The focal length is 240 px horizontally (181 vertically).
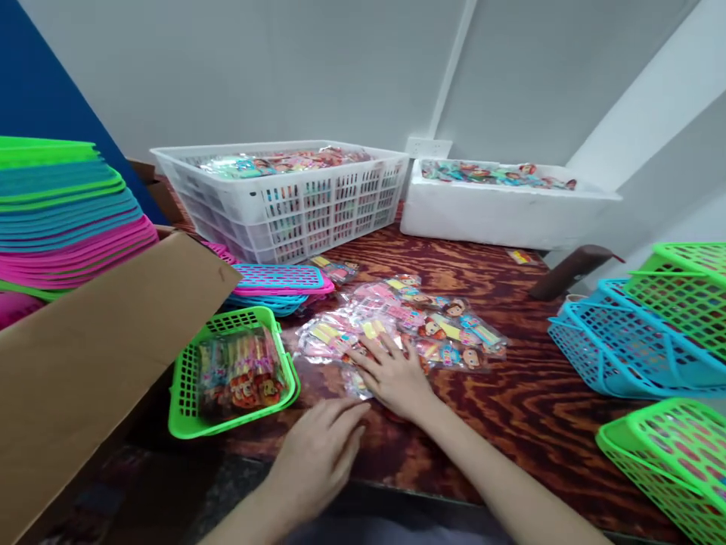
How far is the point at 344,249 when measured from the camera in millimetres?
753

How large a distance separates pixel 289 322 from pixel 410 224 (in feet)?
1.895

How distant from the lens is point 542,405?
401 mm

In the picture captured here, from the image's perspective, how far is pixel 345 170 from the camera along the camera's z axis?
0.574 m

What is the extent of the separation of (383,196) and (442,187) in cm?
18.3

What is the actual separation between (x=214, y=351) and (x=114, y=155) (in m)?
0.518

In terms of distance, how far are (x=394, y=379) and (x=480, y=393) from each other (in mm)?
171

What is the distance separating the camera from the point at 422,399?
1.096ft

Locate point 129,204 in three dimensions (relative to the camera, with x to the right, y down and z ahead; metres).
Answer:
(-0.273, -0.106, 0.263)

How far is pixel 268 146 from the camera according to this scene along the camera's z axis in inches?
31.80

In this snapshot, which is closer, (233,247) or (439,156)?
(233,247)

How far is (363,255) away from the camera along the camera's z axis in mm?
731

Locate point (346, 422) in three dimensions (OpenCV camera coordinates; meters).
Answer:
(-0.019, 0.226, 0.267)

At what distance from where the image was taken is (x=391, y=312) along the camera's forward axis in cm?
48.5

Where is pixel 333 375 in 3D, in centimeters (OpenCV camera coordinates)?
(-5.3, 23.8, 40.8)

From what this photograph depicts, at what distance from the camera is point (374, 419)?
0.361 metres

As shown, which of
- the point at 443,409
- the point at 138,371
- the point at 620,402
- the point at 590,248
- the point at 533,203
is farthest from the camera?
the point at 533,203

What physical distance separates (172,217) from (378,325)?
2.769ft

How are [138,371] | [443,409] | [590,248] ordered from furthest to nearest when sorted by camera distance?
[590,248]
[443,409]
[138,371]

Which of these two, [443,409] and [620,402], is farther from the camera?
[620,402]

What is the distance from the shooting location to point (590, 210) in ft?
2.210

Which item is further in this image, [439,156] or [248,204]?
[439,156]

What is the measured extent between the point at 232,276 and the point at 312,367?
0.818 ft
